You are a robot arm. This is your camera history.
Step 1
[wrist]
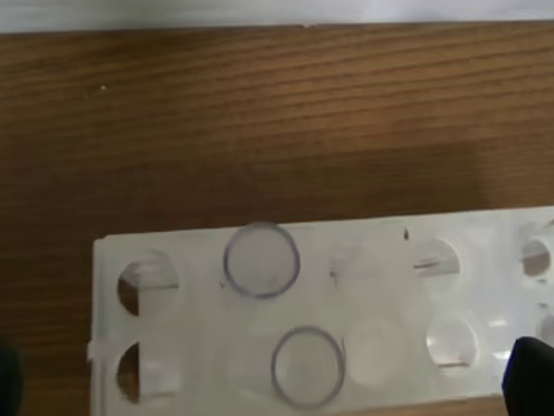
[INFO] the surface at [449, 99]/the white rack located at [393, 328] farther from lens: surface at [449, 99]
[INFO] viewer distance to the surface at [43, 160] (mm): 246
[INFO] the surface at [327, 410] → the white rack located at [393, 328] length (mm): 30
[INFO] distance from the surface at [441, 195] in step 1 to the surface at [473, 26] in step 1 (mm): 114
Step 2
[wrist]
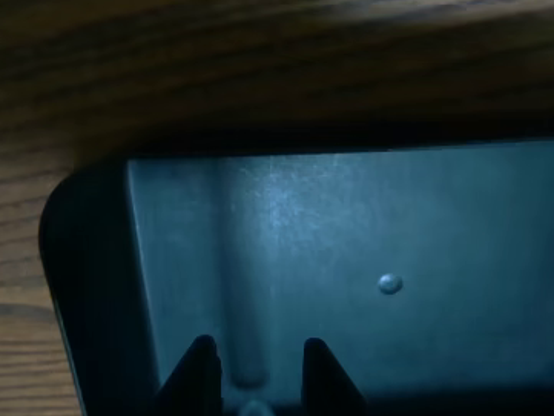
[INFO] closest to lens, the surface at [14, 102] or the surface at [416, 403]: surface at [14, 102]
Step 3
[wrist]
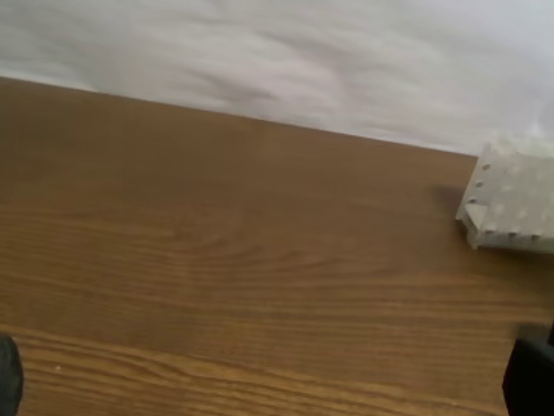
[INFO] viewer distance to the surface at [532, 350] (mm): 90
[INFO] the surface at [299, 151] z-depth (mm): 578
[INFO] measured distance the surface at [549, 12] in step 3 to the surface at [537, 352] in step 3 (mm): 578
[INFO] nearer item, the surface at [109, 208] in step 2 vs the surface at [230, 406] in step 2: surface at [109, 208] in step 2
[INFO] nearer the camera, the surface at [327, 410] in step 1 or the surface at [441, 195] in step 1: surface at [327, 410] in step 1
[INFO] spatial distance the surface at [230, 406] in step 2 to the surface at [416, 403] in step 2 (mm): 70
